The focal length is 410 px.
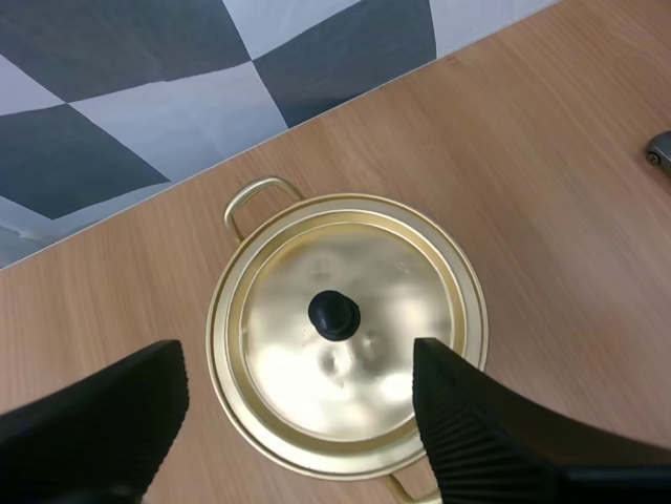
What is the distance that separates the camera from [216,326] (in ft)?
0.861

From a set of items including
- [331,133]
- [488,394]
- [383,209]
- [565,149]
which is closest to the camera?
[488,394]

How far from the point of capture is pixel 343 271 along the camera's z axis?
0.259m

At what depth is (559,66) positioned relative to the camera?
1.166 feet

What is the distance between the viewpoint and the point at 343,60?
354 millimetres

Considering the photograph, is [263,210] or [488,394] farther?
[263,210]

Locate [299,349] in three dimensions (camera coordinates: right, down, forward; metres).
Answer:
(-0.026, 0.058, 0.242)

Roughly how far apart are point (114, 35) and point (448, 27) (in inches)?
10.70

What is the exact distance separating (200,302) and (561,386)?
0.282 m

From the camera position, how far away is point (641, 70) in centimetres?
34.0

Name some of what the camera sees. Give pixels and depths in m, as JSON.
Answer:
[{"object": "little black knob", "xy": [333, 313], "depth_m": 0.223}, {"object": "lid", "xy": [346, 368], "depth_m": 0.233}]

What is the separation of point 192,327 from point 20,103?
0.730 ft

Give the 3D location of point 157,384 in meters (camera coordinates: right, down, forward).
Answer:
(-0.045, 0.033, 0.099)

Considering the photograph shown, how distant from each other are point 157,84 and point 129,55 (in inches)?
1.24

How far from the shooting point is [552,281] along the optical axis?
0.299 m

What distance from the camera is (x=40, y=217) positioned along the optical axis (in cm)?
46.7

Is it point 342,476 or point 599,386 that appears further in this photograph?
point 599,386

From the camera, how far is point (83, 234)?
1.272 feet
